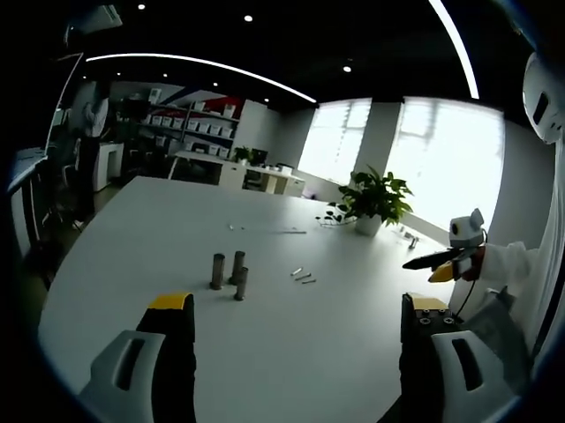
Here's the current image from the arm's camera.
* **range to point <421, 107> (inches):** 77.7
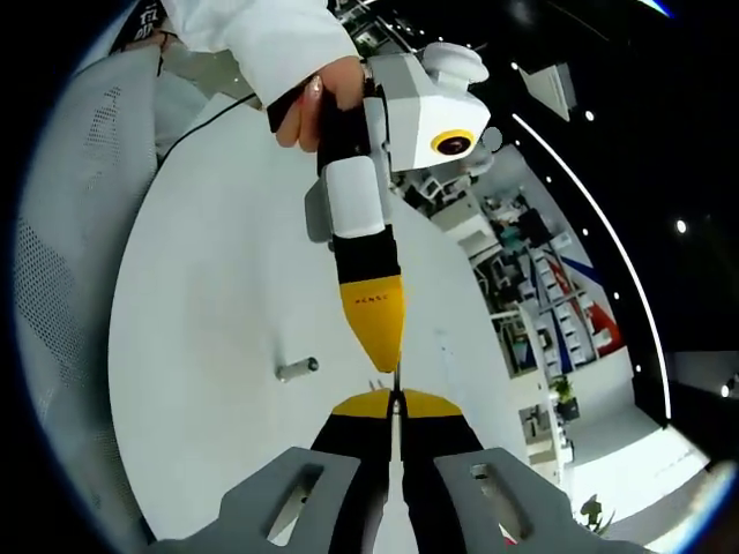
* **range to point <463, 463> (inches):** 2.1
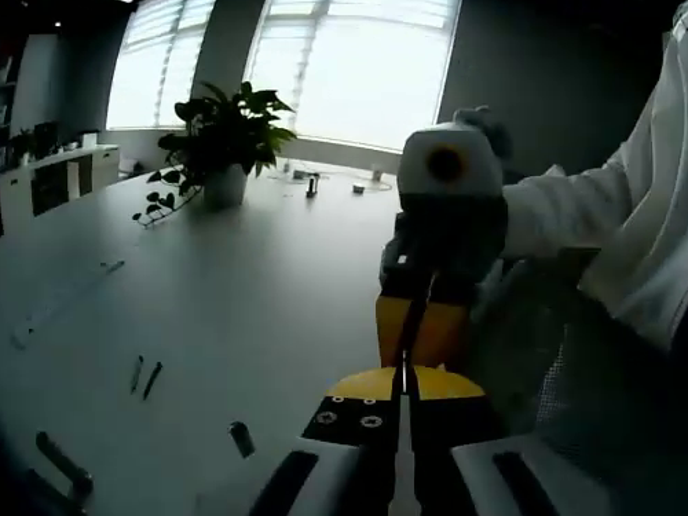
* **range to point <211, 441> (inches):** 8.2
